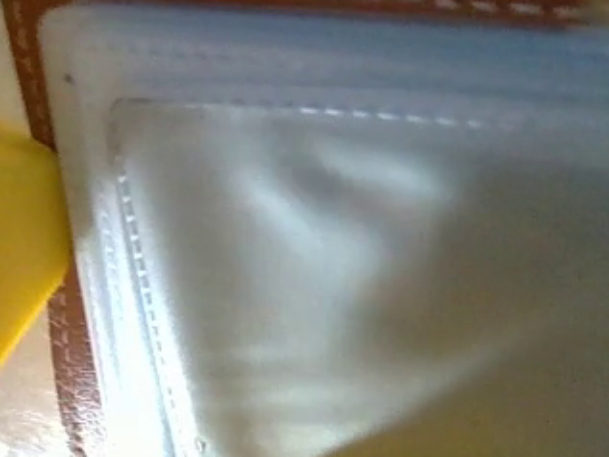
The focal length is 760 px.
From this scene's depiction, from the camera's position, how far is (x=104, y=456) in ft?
0.39

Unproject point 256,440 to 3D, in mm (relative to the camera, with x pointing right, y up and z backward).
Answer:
(-5, -22, -77)

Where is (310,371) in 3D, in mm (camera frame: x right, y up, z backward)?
(0, -13, -70)

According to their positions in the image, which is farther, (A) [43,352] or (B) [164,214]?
(A) [43,352]

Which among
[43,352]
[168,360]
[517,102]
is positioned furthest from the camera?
[43,352]

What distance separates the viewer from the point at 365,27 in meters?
0.06

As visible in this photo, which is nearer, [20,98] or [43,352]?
[20,98]

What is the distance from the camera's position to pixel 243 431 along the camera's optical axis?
7.7cm

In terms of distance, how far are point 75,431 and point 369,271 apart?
0.08m

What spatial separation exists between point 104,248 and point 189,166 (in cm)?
1.7

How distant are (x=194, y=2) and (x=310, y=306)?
0.03 meters

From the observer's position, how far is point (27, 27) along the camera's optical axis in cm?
8.2

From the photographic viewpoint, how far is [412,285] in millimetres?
62

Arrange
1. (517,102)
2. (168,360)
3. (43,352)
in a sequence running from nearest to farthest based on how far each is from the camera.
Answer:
1. (517,102)
2. (168,360)
3. (43,352)

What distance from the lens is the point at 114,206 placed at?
0.07 meters

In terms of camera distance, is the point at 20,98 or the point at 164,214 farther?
the point at 20,98

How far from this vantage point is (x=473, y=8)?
0.06m

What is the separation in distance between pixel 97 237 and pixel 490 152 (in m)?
0.04

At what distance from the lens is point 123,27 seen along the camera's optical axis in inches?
2.82

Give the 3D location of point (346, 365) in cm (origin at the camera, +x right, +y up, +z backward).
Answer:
(0.4, -1.2, -6.8)

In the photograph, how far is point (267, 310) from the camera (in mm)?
69

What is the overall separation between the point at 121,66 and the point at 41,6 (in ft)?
0.06
